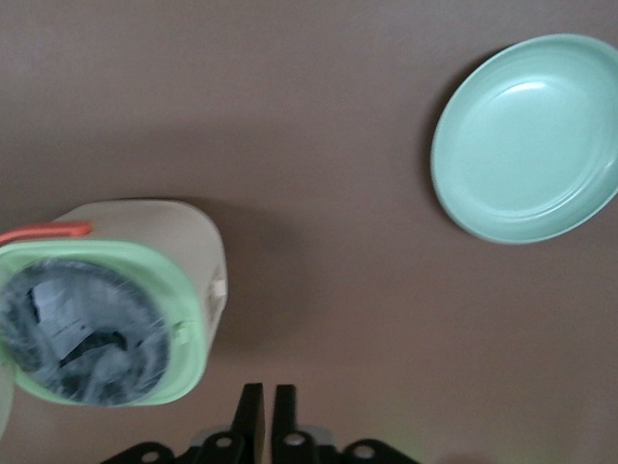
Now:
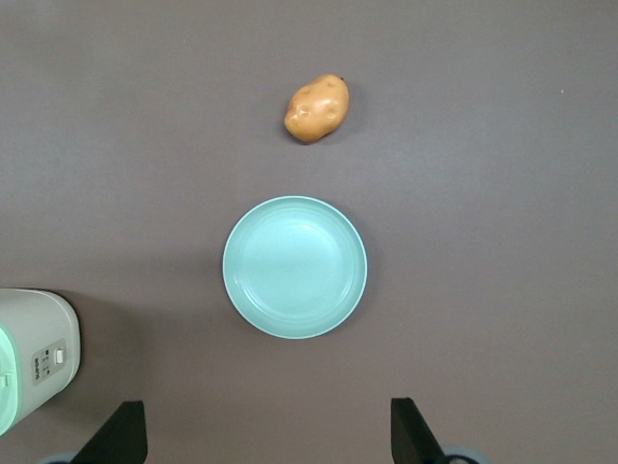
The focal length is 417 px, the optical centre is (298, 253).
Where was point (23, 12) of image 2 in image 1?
out of view
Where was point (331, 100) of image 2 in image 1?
out of view
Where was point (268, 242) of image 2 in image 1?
[494, 112]
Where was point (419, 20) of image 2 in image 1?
out of view
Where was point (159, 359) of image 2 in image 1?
[327, 276]
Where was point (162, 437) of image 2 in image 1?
[328, 364]
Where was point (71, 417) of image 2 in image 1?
[215, 349]
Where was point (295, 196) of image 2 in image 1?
[555, 35]
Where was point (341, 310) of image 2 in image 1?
[587, 202]
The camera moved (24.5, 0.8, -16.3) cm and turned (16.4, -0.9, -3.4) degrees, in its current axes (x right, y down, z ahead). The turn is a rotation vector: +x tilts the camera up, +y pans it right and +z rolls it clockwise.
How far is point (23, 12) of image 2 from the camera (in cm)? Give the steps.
Same point in image 1: out of view, so can't triangulate
Depth ≈ 58.0 cm
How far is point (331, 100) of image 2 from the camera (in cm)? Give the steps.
Same point in image 1: out of view, so can't triangulate
Depth ≈ 51.5 cm
